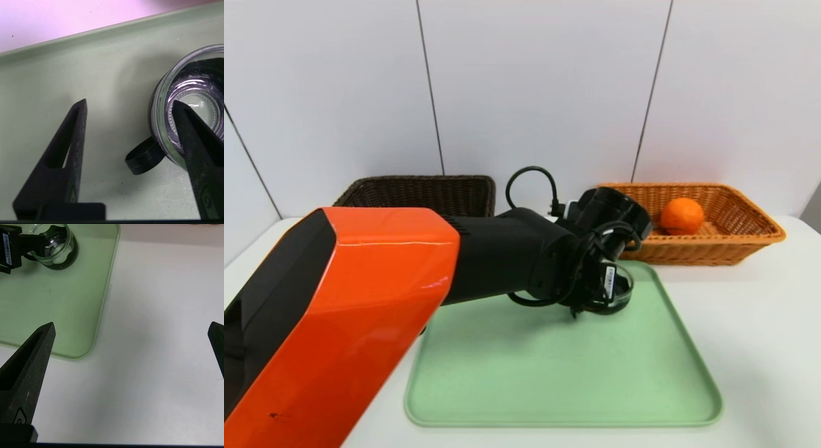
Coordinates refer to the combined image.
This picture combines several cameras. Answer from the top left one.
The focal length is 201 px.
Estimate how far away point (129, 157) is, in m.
0.134
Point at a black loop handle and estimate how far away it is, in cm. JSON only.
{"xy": [142, 158], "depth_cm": 12.3}
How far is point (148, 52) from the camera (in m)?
0.161
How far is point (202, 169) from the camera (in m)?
0.087
